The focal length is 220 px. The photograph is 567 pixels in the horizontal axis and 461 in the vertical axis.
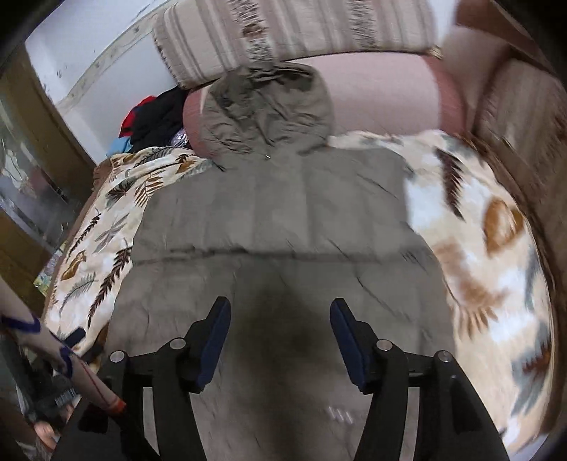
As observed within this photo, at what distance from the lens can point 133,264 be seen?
341mm

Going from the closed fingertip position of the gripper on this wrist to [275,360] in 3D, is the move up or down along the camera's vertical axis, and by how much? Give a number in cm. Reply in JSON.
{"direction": "down", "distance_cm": 8.7}

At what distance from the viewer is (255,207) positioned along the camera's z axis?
0.293 m

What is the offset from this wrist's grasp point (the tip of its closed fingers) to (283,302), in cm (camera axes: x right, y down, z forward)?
(0.3, 3.1, 11.8)

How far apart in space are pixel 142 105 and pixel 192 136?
405mm

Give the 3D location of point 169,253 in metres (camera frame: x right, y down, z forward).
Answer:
(-0.178, 0.014, 0.319)

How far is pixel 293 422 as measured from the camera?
0.537ft

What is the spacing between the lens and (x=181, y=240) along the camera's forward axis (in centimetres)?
29.7

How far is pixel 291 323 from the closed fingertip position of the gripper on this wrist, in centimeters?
11.2

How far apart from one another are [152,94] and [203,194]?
2.482ft

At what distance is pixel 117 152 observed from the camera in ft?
2.221

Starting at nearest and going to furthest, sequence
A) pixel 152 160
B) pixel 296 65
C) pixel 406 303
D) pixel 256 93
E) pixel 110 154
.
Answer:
pixel 406 303, pixel 296 65, pixel 256 93, pixel 152 160, pixel 110 154

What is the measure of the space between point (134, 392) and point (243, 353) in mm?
182

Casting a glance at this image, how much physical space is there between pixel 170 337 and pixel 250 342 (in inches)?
4.42

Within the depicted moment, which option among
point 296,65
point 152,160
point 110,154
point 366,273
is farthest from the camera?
point 110,154

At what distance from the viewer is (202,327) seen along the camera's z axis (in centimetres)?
8.6

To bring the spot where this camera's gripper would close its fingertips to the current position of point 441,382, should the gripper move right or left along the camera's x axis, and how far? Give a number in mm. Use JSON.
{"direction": "right", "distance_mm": 55}

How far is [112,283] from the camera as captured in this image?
1.205ft

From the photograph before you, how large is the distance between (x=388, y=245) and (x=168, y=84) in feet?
3.083

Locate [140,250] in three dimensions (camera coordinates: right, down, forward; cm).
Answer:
(-24.9, 1.2, 33.2)

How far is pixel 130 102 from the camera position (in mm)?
661

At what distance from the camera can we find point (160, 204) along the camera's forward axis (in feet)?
1.189

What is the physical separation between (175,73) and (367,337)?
701mm

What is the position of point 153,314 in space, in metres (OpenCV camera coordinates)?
(-0.188, 0.104, 0.273)

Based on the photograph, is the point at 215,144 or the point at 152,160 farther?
the point at 152,160

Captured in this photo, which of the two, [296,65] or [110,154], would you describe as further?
[110,154]

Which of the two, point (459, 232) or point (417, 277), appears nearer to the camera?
point (417, 277)
